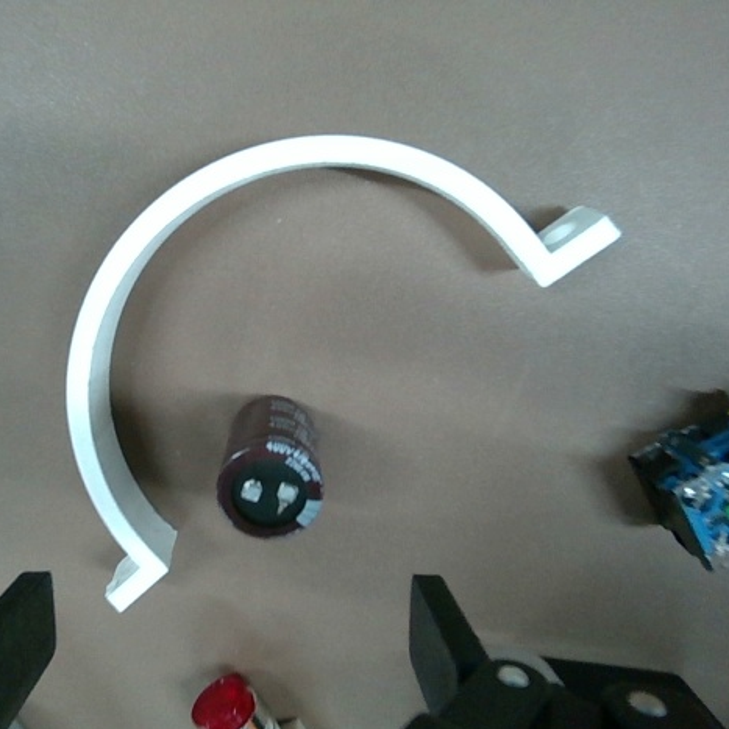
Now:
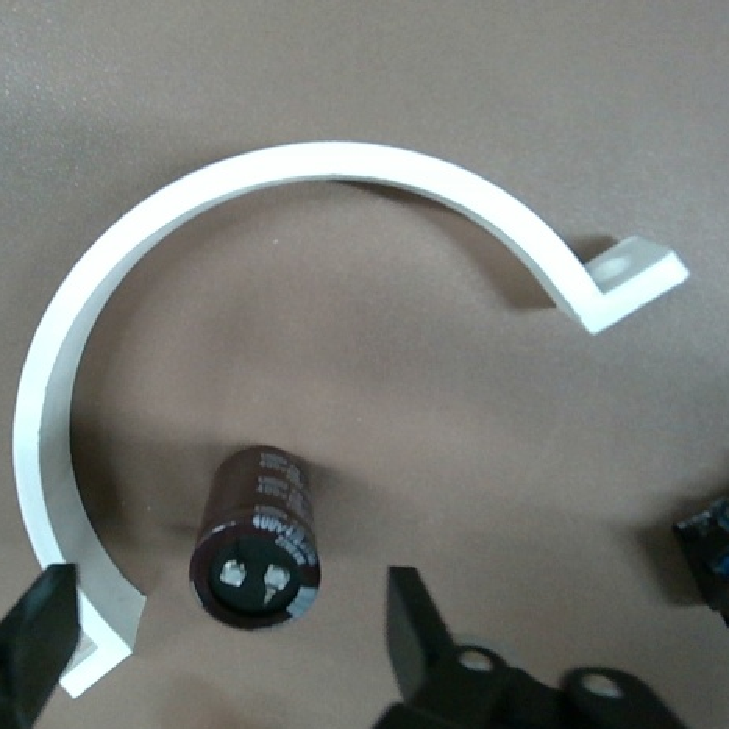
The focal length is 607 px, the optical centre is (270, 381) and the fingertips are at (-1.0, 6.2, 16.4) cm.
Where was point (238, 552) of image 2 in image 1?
[255, 473]
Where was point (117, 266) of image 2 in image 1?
[148, 246]
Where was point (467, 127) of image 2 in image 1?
[436, 118]
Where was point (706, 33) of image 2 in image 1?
[636, 30]
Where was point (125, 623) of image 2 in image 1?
[161, 549]
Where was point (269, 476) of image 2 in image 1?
[279, 416]
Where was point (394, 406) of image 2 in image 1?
[384, 358]
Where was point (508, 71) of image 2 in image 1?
[469, 70]
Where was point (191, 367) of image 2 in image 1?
[211, 330]
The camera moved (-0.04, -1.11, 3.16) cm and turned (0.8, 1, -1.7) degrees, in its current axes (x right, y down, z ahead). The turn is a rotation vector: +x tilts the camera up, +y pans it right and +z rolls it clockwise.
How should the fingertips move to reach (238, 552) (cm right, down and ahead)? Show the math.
In image 1: (255, 473)
Lens distortion: small
Corrected for the turn = (255, 473) rotated by (-0.8, -1, 1.7) degrees = (241, 481)
Parallax in y = 481 - 552 = -71 px
Pixels from centre = 481 - 381 = 100 px
Depth = (focal length · move down - pixels from centre · move ahead) / parallax = (607 · (-1.11) - 100 · 3.16) / (-71) = (-673.77 - 316) / (-71) = -989.77 / (-71) = 13.9 cm
Right of the camera = (x - centre x) · depth / focal length = (238 - 270) · 13.9 / 607 = -0.7 cm
Down from the camera = (y - centre y) · depth / focal length = (552 - 381) · 13.9 / 607 = 3.9 cm
From the fingertips = (right, down, depth) - fingertips = (-0.7, 3.9, 13.9) - (-1.0, 6.2, 16.4) = (0.3, -2.3, -2.5) cm
Is that point where the fingertips would close? no
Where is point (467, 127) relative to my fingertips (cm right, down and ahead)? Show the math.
In image 1: (436, 118)
Lens distortion: small
Corrected for the turn = (436, 118) rotated by (-0.8, -1, 1.7) degrees = (431, 134)
Parallax in x = 431 - 467 = -36 px
Pixels from centre = 431 - 270 = 161 px
Depth = (focal length · move right - pixels from centre · move ahead) / parallax = (607 · (-0.04) - 161 · 3.16) / (-36) = (-24.28 - 508.76) / (-36) = -533.04 / (-36) = 14.8 cm
Right of the camera = (x - centre x) · depth / focal length = (467 - 270) · 14.8 / 607 = 4.8 cm
Down from the camera = (y - centre y) · depth / focal length = (127 - 381) · 14.8 / 607 = -6.2 cm
From the fingertips = (right, down, depth) - fingertips = (4.8, -6.2, 14.8) - (-1.0, 6.2, 16.4) = (5.8, -12.4, -1.6) cm
Is that point where the fingertips would close? no
